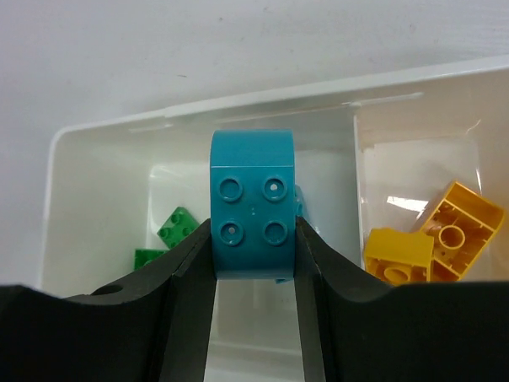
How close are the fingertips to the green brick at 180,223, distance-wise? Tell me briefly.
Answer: 14.7 cm away.
